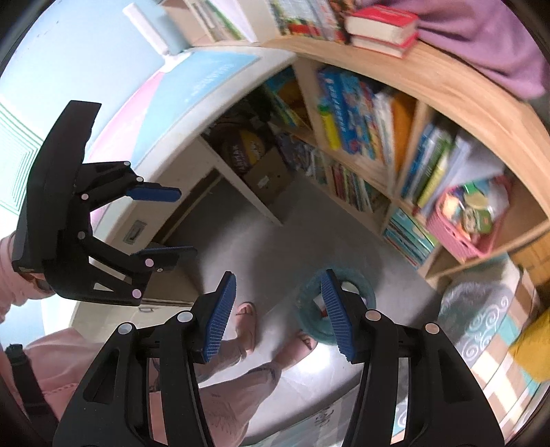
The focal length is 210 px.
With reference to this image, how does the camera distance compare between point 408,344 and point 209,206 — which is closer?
point 408,344

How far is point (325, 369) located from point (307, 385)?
11.6 cm

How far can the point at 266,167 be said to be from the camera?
0.873 m

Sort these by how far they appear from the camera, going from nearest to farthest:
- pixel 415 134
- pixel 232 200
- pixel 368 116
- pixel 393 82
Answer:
pixel 393 82
pixel 415 134
pixel 368 116
pixel 232 200

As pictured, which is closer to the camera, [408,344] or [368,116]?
[408,344]

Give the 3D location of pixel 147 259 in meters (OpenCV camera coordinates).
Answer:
(-0.100, 0.027, 0.139)

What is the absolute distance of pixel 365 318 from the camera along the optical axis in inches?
2.92

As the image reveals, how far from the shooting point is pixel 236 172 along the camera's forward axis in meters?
0.815

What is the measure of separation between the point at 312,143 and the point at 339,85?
0.901 ft

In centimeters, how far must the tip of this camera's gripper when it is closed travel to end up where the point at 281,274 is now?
84.2

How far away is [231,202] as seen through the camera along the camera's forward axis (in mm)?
1148

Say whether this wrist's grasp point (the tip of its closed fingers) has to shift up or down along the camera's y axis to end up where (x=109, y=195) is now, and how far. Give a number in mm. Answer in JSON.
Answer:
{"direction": "up", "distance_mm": 62}

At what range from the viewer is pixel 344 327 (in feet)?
0.254

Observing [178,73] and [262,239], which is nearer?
[178,73]

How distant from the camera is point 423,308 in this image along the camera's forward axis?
692 millimetres

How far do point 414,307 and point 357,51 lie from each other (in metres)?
0.913

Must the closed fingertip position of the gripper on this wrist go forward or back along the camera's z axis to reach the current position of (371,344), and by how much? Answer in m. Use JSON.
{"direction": "back", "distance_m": 0.066}

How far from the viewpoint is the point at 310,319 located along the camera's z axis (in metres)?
0.659

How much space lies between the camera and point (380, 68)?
245 millimetres

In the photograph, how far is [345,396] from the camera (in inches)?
21.72

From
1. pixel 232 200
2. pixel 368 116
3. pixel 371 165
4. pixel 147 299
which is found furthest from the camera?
pixel 232 200

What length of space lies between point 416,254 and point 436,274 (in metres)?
0.117

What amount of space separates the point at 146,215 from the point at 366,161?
63.6 centimetres

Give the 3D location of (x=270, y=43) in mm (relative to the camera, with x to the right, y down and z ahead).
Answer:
(-18, -436, 371)

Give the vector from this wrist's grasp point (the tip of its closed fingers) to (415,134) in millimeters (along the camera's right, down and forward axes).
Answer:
(240, -193, 159)

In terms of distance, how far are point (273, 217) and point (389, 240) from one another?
1.685ft

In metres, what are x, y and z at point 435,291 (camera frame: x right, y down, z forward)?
(0.682, 0.292, 0.696)
